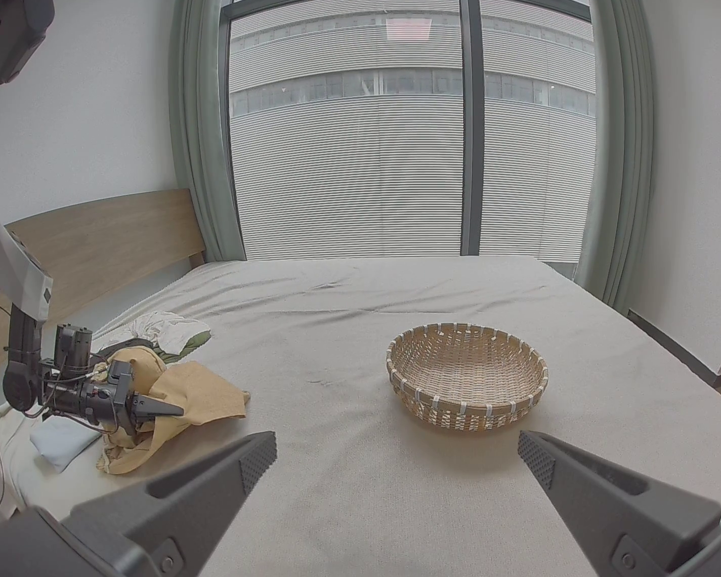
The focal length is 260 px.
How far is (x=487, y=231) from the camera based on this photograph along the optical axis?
1.316m

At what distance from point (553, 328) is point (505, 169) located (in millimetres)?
984

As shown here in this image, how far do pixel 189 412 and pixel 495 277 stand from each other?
106.5 cm

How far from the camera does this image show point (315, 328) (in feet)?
2.338

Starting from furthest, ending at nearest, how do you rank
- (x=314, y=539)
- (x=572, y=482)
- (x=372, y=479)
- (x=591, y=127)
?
1. (x=591, y=127)
2. (x=372, y=479)
3. (x=314, y=539)
4. (x=572, y=482)

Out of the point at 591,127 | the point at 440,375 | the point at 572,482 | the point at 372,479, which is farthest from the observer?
the point at 591,127

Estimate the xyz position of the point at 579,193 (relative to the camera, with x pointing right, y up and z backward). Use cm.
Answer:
(120.5, 56.0, -112.6)

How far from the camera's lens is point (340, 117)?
132.5 centimetres

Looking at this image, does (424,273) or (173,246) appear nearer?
(424,273)

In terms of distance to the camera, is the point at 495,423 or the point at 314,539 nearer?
the point at 314,539

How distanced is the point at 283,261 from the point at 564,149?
1.673m

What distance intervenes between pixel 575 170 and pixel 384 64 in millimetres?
1205

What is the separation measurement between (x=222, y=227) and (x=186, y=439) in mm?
1368

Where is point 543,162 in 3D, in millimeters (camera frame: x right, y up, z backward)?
(953, 693, -1129)

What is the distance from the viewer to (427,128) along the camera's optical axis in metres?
1.284

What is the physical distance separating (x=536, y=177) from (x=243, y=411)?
1.579m

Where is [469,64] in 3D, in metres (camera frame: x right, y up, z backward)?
(0.516, 1.165, -1.039)

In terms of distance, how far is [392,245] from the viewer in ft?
4.985

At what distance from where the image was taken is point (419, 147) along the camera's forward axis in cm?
132.5

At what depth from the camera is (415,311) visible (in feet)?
2.501

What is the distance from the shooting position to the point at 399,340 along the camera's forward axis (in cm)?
49.1

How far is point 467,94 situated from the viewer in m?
1.128

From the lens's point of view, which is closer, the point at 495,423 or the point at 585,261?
the point at 495,423
